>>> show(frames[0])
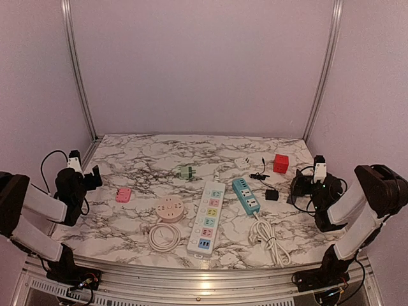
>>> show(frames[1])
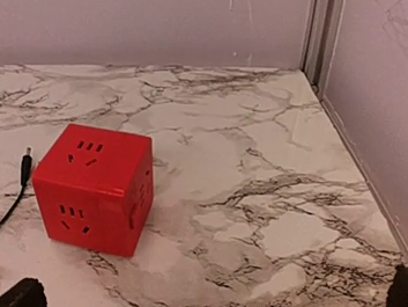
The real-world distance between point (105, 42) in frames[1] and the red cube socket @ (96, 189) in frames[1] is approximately 30.3 cm.
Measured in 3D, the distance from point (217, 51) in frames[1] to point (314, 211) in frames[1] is 26.8 cm.
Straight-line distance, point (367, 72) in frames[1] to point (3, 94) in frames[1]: 39.4 cm.
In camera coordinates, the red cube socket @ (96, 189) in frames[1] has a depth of 21.5 cm.
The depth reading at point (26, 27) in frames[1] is 44.3 cm.
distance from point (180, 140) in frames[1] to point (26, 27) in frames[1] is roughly 26.1 cm
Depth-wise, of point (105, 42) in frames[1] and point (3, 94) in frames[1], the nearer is point (3, 94) in frames[1].
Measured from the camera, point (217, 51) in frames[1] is 48.9 cm away.
